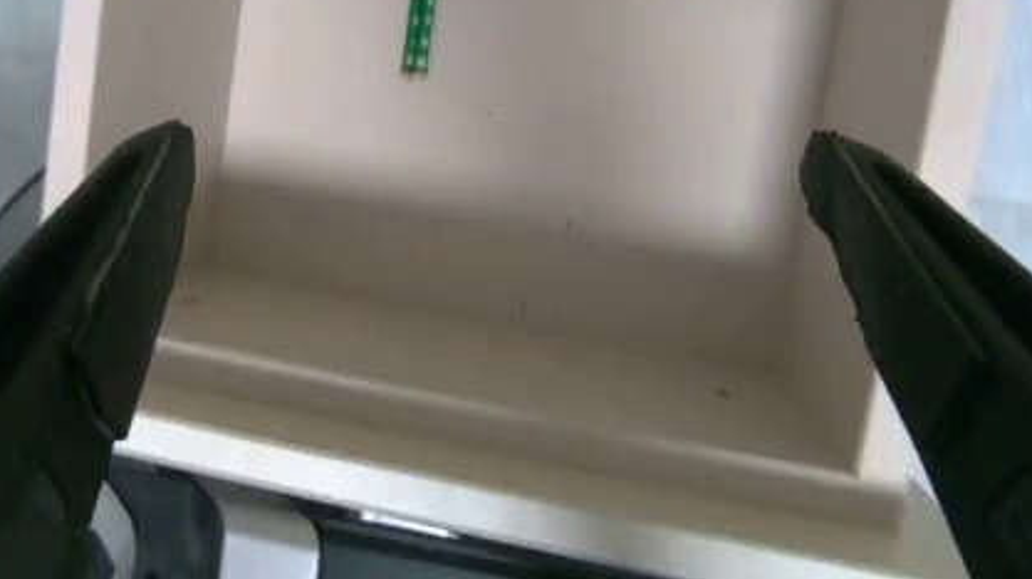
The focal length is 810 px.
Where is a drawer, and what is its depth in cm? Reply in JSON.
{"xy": [511, 300], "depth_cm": 45.3}
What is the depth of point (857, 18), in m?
0.371
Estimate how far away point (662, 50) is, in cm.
43.8
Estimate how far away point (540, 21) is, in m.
0.450
